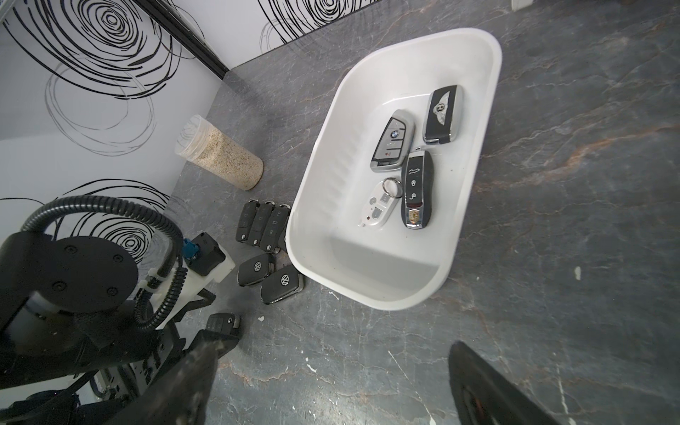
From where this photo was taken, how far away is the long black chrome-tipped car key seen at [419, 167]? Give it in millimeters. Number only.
241
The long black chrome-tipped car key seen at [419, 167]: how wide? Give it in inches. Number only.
1.0
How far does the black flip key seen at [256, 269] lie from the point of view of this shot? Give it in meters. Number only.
0.330
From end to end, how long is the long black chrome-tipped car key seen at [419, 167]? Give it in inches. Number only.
3.1
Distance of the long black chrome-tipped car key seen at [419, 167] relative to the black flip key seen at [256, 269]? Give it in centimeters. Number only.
24.3
